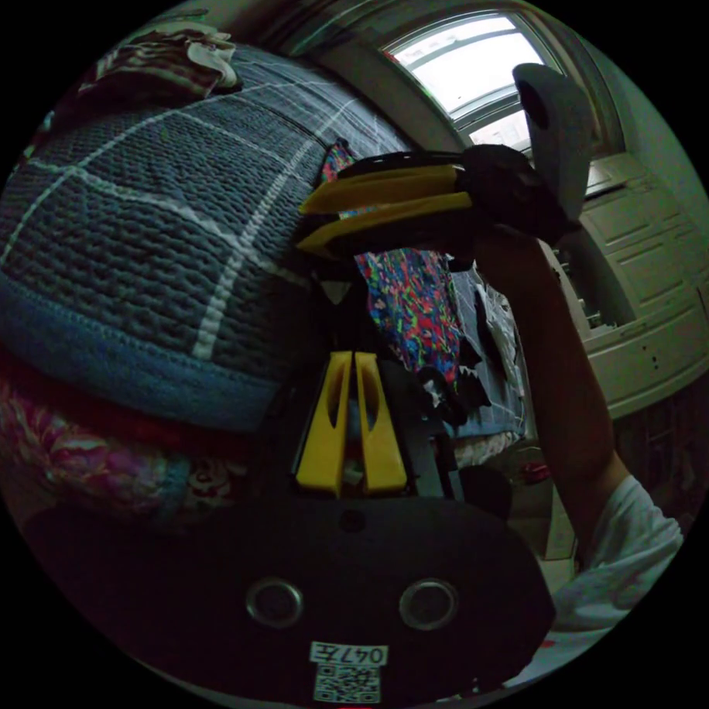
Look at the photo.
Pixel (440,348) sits 42.3 centimeters from the camera.
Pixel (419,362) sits 33.3 centimeters from the camera.
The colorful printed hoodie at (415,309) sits 40.8 centimeters from the camera.
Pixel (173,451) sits 10.9 centimeters from the camera.
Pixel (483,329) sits 84.1 centimeters from the camera.
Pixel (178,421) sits 10.9 centimeters from the camera.
